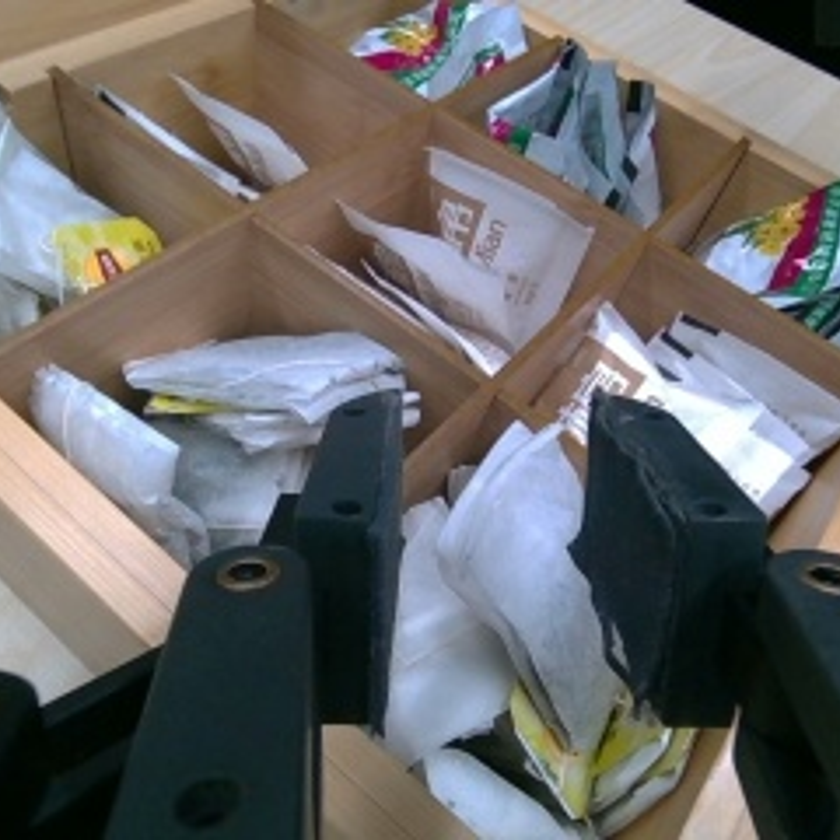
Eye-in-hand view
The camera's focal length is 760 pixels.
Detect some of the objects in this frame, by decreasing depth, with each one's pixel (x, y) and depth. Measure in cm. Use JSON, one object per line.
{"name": "white tea bag packet", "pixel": [477, 348], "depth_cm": 20.7}
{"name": "white tea bag packet", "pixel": [264, 155], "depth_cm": 20.5}
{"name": "white tea bag packet", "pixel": [495, 222], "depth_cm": 20.5}
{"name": "white tea bag packet", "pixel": [432, 271], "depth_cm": 19.3}
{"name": "yellow tea bag packet", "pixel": [92, 253], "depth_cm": 16.9}
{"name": "white tea bag packet", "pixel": [236, 491], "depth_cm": 14.8}
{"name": "white tea bag packet", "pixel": [309, 376], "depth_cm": 13.6}
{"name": "white tea bag packet", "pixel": [127, 460], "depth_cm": 13.1}
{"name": "white tea bag packet", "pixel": [449, 673], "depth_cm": 13.0}
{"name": "white tea bag packet", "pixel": [505, 544], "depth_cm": 13.0}

